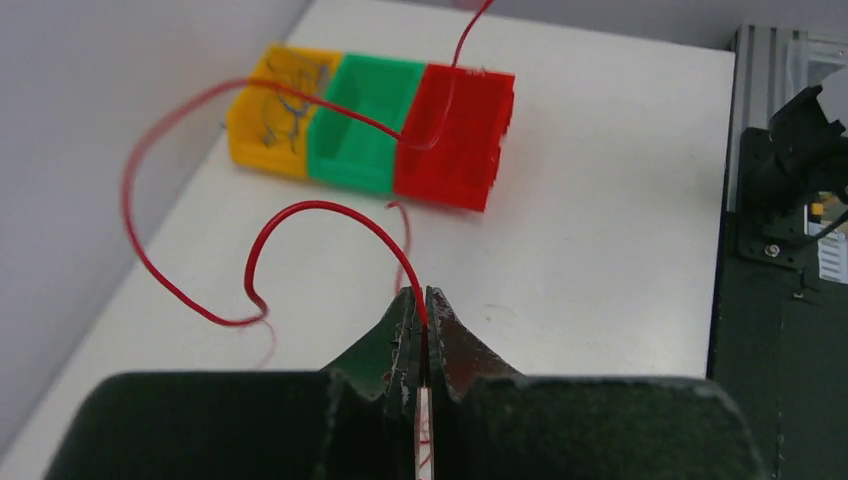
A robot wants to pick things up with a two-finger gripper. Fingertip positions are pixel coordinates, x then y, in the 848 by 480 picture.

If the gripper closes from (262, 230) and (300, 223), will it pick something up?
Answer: No

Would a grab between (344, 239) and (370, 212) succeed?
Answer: No

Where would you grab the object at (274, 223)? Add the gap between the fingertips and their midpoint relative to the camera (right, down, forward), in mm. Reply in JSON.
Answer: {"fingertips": [[270, 211], [293, 245]], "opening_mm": 61, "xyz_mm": [-185, -20, 540]}

